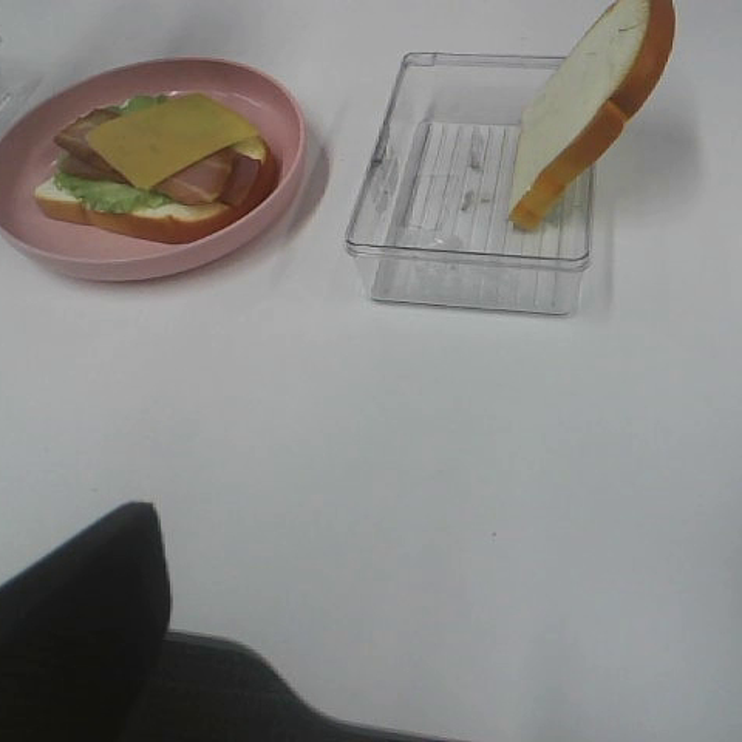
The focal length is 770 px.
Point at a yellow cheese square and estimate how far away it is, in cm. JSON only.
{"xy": [159, 139], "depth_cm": 49.4}
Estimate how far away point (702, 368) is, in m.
0.408
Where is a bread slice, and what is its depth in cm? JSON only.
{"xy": [609, 73], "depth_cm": 41.5}
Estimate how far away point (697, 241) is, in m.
0.466
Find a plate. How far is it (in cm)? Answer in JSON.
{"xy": [81, 251], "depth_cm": 48.0}
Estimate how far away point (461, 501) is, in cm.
36.8
